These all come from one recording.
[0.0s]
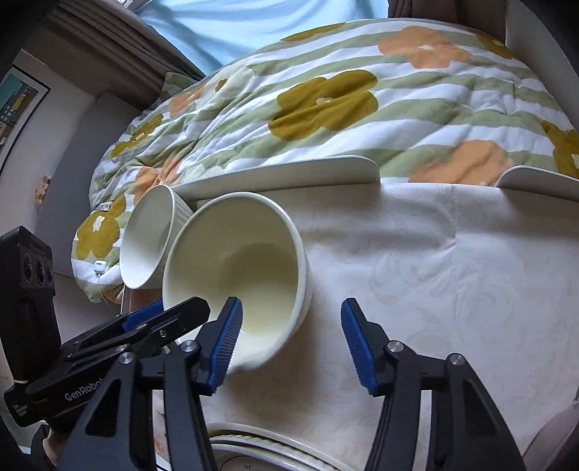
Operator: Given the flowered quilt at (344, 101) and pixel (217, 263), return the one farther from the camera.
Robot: flowered quilt at (344, 101)
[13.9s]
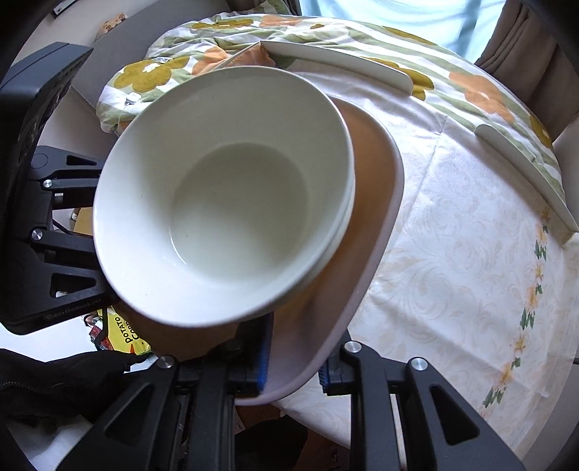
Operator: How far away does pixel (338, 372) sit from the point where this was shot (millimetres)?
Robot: 68
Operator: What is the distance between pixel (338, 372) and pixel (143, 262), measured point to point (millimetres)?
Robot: 90
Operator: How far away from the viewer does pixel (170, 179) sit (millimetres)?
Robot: 108
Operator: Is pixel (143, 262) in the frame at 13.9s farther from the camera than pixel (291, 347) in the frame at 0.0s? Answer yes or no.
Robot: No
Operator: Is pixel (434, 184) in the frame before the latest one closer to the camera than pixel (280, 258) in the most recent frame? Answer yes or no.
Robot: No
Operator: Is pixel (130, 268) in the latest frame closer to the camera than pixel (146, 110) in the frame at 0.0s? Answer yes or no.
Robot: Yes
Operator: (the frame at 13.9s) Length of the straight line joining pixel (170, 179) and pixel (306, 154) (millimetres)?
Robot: 76
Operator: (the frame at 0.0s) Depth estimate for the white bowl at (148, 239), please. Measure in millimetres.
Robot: 238
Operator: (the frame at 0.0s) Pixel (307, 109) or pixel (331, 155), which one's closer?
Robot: pixel (331, 155)
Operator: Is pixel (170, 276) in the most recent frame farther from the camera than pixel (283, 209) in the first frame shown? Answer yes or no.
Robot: No
